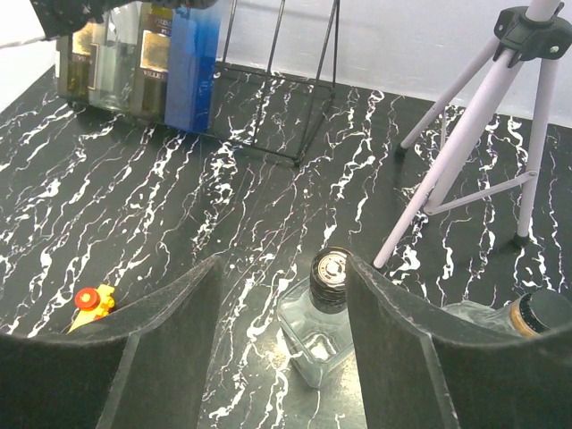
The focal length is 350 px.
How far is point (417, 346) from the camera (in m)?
0.068
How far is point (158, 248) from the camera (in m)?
0.535
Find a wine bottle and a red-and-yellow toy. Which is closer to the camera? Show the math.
Wine bottle: pixel (149, 84), depth ≈ 60.6 cm
Red-and-yellow toy: pixel (94, 303), depth ≈ 43.0 cm
Comparison: 43.0 < 60.6
Closer: red-and-yellow toy
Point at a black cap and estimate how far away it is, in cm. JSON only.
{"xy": [545, 308], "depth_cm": 21.4}
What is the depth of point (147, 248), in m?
0.535
